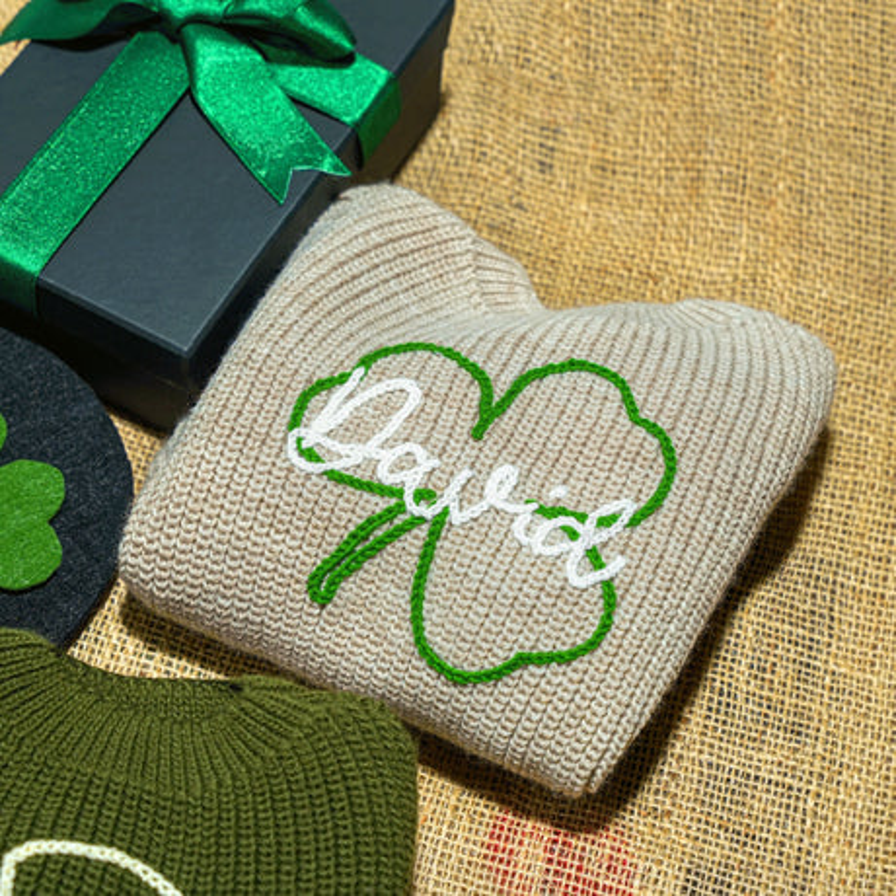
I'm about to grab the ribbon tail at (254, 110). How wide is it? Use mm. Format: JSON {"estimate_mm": 31}
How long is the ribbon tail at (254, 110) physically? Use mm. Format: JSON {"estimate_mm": 90}
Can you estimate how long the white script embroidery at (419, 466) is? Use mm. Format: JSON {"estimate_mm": 135}
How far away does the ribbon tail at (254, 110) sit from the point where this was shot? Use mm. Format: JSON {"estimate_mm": 741}
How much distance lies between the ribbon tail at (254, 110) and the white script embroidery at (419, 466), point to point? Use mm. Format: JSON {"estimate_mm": 172}
